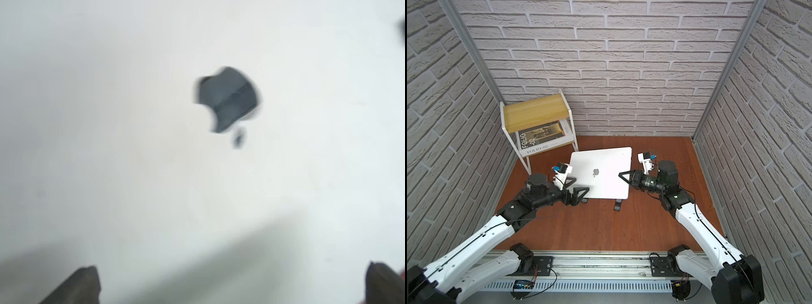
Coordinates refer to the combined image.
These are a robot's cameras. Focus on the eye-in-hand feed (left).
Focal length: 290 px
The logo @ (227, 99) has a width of 0.026 m.
